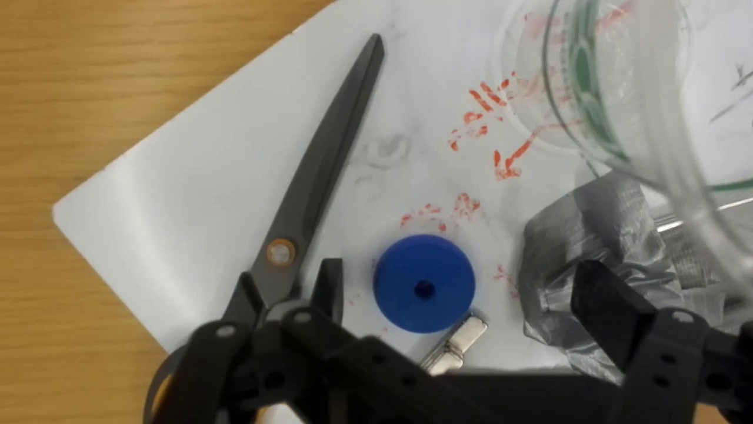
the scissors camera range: 0.160 m
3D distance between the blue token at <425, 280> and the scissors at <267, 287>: 0.058 m
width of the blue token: 0.037 m
